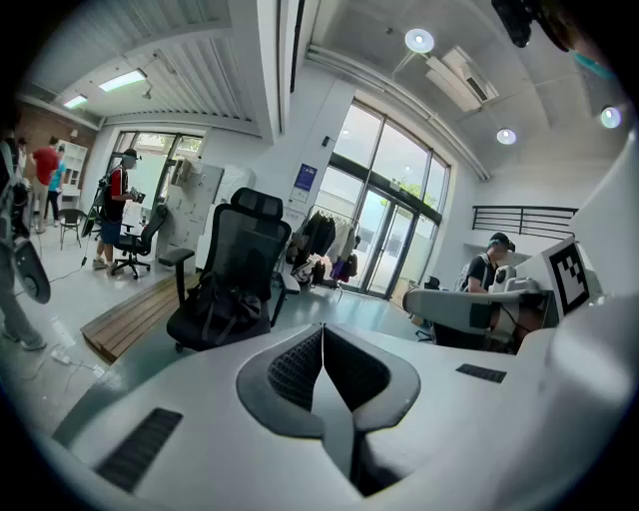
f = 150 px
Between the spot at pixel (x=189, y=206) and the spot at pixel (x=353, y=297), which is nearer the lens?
the spot at pixel (x=189, y=206)
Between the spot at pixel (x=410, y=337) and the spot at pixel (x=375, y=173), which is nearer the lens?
the spot at pixel (x=410, y=337)
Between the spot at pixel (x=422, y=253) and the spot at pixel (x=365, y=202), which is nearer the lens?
the spot at pixel (x=365, y=202)
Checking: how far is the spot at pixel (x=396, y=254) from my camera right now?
about 3.6 m
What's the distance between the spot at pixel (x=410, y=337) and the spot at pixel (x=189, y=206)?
about 4.2 m
